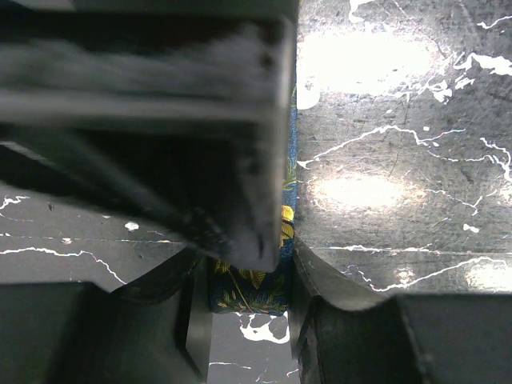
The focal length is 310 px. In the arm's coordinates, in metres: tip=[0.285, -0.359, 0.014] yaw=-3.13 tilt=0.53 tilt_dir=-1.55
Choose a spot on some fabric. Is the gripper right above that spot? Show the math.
Fabric: pixel (237, 290)
Going straight down, the gripper lands at: (253, 235)
Gap right in the picture ≈ -0.005 m
Gap up in the picture ≈ -0.005 m
Picture right, in the arm's axes = (cos(yaw), sin(yaw)) = (cos(-3.13), sin(-3.13)) = (-1.000, -0.012)
Picture up, in the arm's axes = (-sin(yaw), cos(yaw)) = (0.012, -1.000)
Move = gap right × picture right + gap up × picture up = -0.005 × (-1.000, -0.012) + (-0.005) × (0.012, -1.000) = (0.005, 0.005) m
Goal = tip + move = (0.285, -0.359) + (0.005, 0.005) = (0.290, -0.354) m
Distance to move = √(0.005² + 0.005²) = 0.007 m
Lined up (within 0.02 m)? 0.007 < 0.02, so yes
